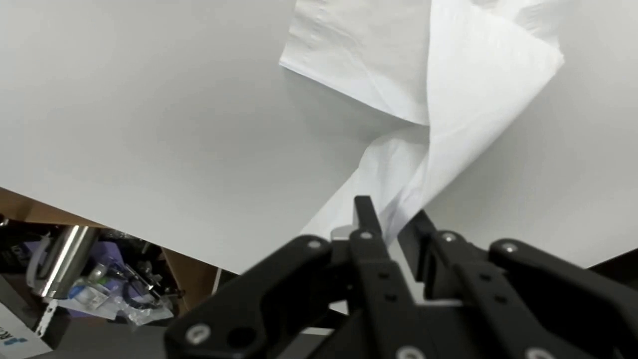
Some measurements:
From the surface at (559, 239) to the surface at (529, 321) it is 45 centimeters.
Checking the surface at (529, 321) against the surface at (574, 101), the farther from the camera turns out to be the surface at (574, 101).
The camera is separated from the surface at (266, 197) by 41 centimeters.
Looking at the surface at (127, 32) and the surface at (33, 166), the camera sits closer to the surface at (127, 32).
Measured from the camera, the surface at (559, 239) is 45 centimeters away.
The distance between the lens and the surface at (325, 171) is 38 centimeters.
The straight-line distance between the surface at (574, 101) and the surface at (33, 166) is 52 centimeters.
